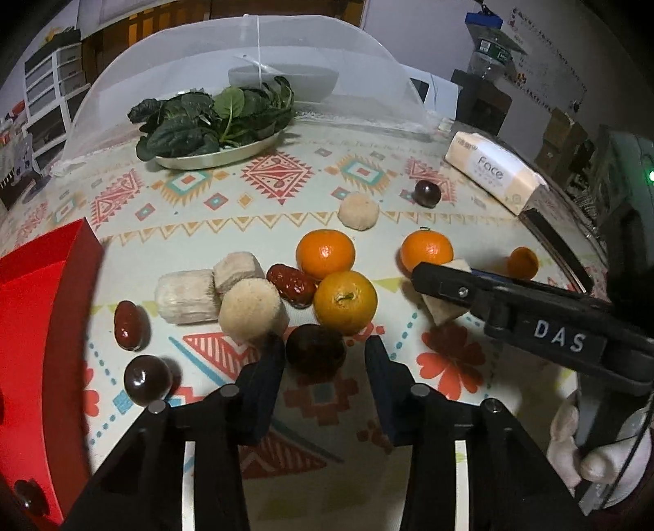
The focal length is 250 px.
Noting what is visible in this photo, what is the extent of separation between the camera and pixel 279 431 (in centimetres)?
10.3

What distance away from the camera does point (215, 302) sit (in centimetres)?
11.8

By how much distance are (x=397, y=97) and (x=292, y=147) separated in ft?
0.71

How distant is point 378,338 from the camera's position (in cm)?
11.3

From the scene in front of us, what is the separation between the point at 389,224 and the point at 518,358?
0.15 metres

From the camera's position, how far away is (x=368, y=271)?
6.74 inches

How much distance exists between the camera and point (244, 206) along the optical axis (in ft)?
0.64

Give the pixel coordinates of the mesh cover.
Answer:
(254, 74)

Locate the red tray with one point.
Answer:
(36, 327)

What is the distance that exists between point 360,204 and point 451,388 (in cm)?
14.4

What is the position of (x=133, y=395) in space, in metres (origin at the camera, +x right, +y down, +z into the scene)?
(-0.090, 0.056, 0.082)

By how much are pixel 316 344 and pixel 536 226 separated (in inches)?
13.20

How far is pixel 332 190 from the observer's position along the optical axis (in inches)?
8.83

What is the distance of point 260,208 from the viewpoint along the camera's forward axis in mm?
196

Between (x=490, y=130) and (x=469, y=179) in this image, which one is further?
(x=490, y=130)

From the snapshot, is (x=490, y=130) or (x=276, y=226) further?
(x=490, y=130)

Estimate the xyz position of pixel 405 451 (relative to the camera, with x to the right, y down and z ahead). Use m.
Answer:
(0.042, 0.091, 0.102)

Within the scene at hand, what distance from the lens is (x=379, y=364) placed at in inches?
3.73

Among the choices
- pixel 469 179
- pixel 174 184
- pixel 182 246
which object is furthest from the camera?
pixel 469 179
